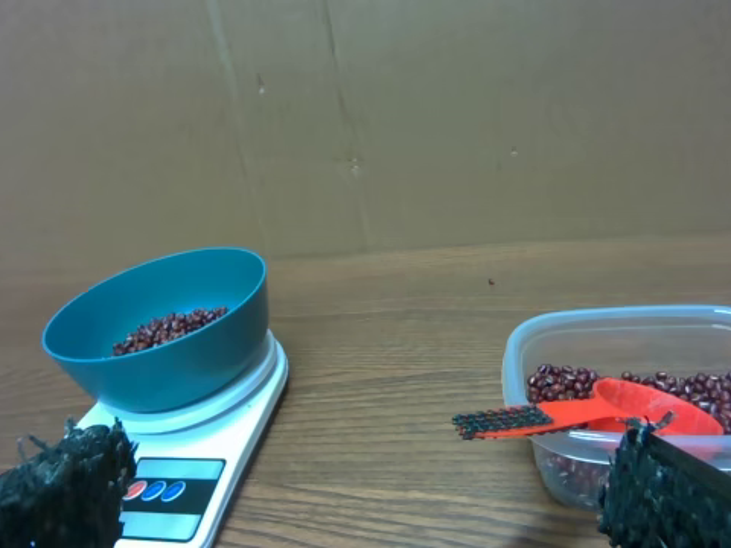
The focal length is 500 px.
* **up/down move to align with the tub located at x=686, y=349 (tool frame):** 102 millimetres down.
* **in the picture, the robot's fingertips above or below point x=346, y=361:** Below.
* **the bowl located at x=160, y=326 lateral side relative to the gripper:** Left.
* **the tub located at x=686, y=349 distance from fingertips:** 290 millimetres.
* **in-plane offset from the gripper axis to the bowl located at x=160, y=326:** 189 millimetres to the left / 148 millimetres down.
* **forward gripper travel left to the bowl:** 294 millimetres.
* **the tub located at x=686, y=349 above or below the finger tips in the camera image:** Above.
